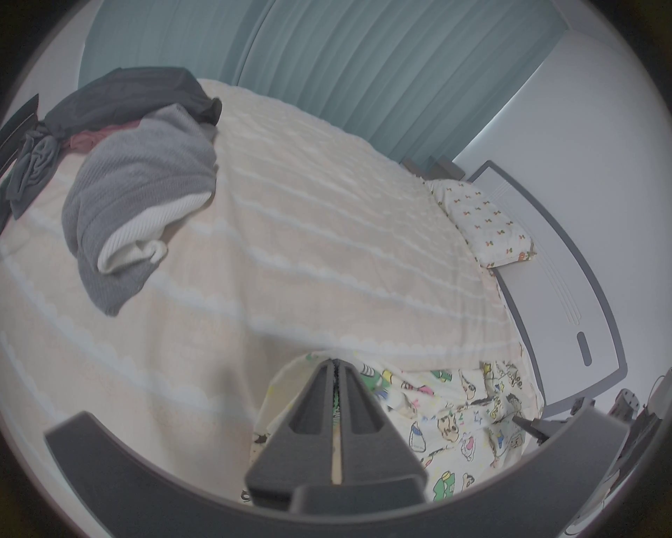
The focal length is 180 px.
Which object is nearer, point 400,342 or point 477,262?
point 400,342

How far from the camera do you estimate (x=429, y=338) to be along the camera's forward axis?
251 mm

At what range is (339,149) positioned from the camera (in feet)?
1.885

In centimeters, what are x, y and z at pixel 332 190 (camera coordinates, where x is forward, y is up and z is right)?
(35.3, 16.0, -0.4)

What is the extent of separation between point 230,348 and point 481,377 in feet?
1.313

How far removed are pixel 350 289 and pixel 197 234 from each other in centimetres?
18.5

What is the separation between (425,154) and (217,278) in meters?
1.727

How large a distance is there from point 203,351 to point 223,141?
36.0cm

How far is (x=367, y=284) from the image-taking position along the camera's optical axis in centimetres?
24.2

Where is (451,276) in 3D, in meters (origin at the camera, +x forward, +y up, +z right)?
(0.424, -0.018, 0.304)

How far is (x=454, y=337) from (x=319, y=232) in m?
0.302

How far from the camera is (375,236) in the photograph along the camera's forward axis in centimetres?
32.7

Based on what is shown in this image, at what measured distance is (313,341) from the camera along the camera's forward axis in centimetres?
16.2

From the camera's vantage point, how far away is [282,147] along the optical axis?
36.7 cm

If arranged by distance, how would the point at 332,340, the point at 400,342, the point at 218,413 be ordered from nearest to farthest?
the point at 218,413 → the point at 332,340 → the point at 400,342

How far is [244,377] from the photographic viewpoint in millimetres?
118

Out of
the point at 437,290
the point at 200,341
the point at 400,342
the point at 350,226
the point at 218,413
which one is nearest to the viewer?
the point at 218,413

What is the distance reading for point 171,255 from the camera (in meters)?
0.138

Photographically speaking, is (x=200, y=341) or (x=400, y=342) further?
(x=400, y=342)

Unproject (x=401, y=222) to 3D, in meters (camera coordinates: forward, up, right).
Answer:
(0.437, 0.119, 0.170)

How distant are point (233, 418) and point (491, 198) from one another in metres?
1.439

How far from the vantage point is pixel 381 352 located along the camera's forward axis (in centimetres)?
19.4

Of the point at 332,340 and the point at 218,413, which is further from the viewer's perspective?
the point at 332,340
